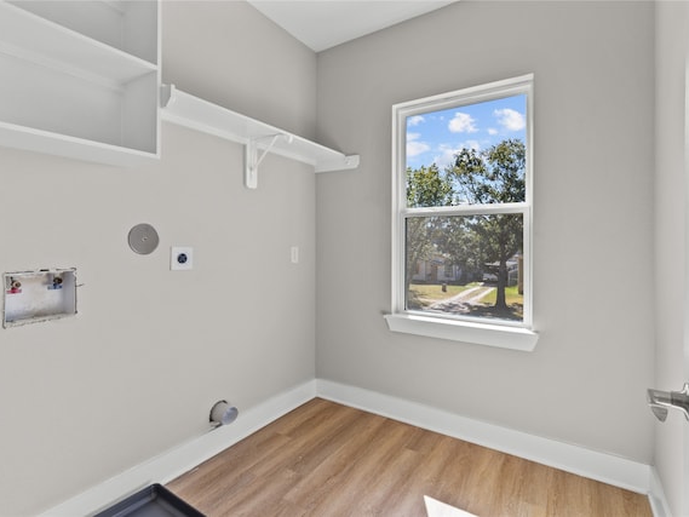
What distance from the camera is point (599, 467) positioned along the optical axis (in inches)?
73.7

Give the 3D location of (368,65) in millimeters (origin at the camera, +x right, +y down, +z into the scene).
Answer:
(165, -1338, 2540)

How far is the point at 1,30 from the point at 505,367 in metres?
2.64

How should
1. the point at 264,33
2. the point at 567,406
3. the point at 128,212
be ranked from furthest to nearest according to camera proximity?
the point at 264,33
the point at 567,406
the point at 128,212

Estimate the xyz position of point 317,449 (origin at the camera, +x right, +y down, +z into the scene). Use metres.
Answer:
(-0.15, 1.09, 2.08)

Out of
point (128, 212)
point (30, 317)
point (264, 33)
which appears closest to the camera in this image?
point (30, 317)

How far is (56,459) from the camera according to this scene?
1412 mm

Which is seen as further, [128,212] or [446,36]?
[446,36]

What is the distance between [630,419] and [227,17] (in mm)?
3019

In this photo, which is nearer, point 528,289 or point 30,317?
point 30,317

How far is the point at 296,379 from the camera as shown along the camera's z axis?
2631mm

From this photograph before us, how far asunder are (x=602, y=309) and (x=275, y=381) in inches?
76.6

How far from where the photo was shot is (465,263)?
7.53ft

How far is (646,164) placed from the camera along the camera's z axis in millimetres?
1765

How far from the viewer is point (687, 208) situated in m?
0.76

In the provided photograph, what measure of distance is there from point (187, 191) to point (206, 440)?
1.34 metres

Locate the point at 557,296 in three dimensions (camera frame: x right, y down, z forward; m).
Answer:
(1.14, 0.20, 1.98)

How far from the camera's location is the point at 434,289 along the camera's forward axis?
7.93ft

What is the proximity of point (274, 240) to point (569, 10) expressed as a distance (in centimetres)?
207

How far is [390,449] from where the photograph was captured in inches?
82.4

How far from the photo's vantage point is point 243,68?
221 centimetres

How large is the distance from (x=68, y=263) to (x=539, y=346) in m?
2.30

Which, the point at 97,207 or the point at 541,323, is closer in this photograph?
the point at 97,207
